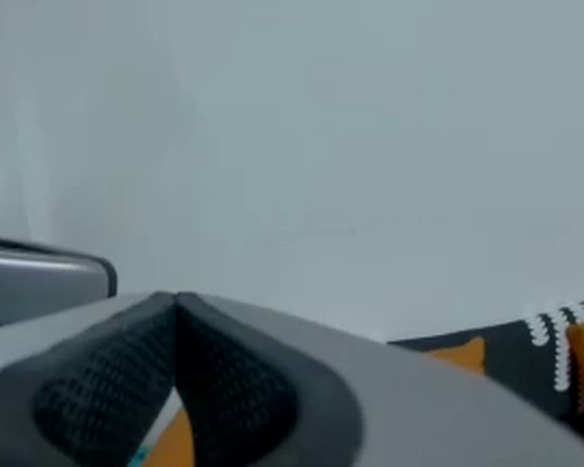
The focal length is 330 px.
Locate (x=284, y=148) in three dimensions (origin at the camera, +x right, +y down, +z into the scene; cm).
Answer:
(-1.2, -19.9, 76.9)

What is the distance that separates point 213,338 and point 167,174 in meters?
0.77

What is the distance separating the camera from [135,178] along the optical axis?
792 mm

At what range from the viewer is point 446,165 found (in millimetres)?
762

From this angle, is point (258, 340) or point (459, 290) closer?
point (258, 340)

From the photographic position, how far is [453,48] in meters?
0.70

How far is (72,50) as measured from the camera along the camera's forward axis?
694mm

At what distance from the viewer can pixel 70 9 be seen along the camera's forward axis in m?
0.66

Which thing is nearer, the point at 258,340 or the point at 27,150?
the point at 258,340

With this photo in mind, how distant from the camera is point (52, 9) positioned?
2.152ft

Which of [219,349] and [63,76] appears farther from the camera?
[63,76]

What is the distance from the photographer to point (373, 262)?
81.8 cm

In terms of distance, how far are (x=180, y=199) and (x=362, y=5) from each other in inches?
26.37

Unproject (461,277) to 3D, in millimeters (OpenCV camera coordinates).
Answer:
(401, 117, 811)

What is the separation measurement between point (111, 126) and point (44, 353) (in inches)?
34.43

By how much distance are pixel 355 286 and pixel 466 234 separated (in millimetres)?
280

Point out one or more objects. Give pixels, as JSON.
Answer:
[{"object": "blanket", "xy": [559, 321]}]

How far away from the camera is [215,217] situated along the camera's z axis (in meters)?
0.81
